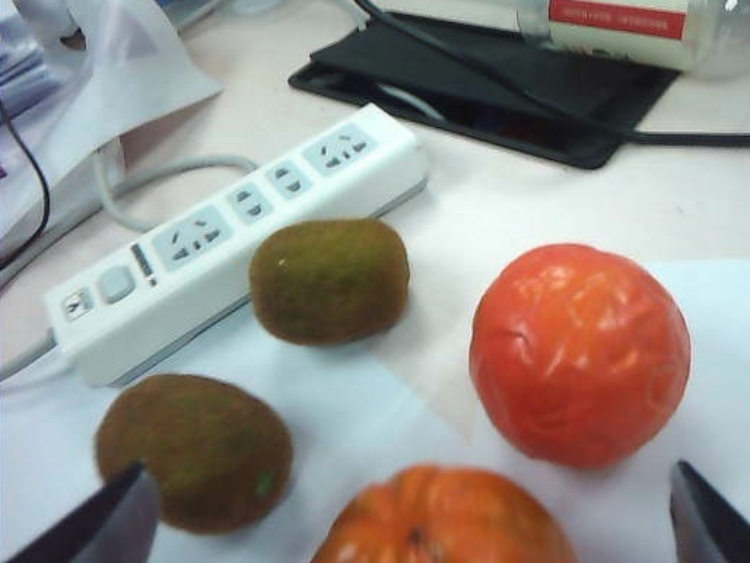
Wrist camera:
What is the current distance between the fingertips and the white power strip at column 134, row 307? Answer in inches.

10.2 inches.

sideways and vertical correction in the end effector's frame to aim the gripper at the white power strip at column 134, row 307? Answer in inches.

5.9 inches left, 4.6 inches down.

